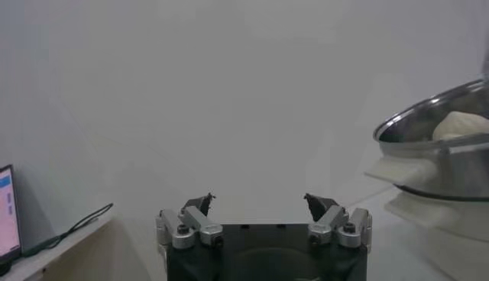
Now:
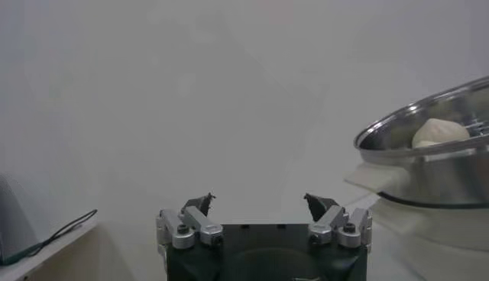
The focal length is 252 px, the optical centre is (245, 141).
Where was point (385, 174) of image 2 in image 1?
[409, 167]
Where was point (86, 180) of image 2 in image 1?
[102, 175]
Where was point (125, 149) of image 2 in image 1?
[140, 144]
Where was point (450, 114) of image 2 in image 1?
[473, 107]
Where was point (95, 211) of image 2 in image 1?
[111, 205]
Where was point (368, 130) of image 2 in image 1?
[387, 123]
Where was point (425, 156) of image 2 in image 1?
[451, 148]
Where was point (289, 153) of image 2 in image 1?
[303, 148]
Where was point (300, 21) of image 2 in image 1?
[315, 14]
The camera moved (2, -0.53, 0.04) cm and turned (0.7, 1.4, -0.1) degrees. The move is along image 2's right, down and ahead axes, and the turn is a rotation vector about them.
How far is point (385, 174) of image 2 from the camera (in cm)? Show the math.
Match in image 1: (409, 167)
Lens distortion: small
With the camera's turn undone = (409, 167) rotated by (-0.7, -1.4, 0.1) degrees = (401, 170)
Parallax in x = 401 − 385 = 16 px
Pixels from centre = 401 − 245 = 156 px
Depth = (focal length × move right − pixels from centre × move ahead) ÷ parallax = (252 × 2 − 156 × 0.04) ÷ 16 = (504 − 6.24) ÷ 16 = 497.76 ÷ 16 = 31.1 cm
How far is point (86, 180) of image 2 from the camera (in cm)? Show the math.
Match in image 1: (102, 175)
Lens distortion: small
With the camera's turn undone = (102, 175) rotated by (-0.7, -1.4, 0.1) degrees = (93, 178)
Parallax in x = 93 − 86 = 7 px, too small to triangulate
Depth by eye ≈ 71.6 cm
